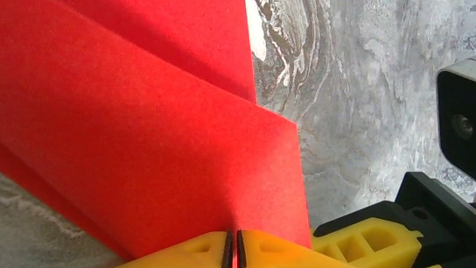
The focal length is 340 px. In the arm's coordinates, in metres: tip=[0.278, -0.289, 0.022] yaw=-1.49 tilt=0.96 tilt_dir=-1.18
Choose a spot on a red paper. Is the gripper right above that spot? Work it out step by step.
Red paper: at (164, 158)
Spot straight below the gripper: (207, 238)
Error right in the picture ≈ -0.019 m
Error up in the picture ≈ 0.030 m
Picture right, in the arm's axes = (cos(yaw), sin(yaw)) = (cos(-1.49), sin(-1.49)) = (0.081, -0.997)
Picture up, in the arm's axes = (-sin(yaw), cos(yaw)) = (0.997, 0.081)
Move = error right × picture right + error up × picture up = -0.019 × (0.081, -0.997) + 0.030 × (0.997, 0.081) = (0.028, 0.021) m
Target = tip + move = (0.278, -0.289) + (0.028, 0.021) = (0.306, -0.268) m
Length of the move = √(0.028² + 0.021²) = 0.035 m
Lined up (within 0.02 m)? 0.035 ≥ 0.02, so no
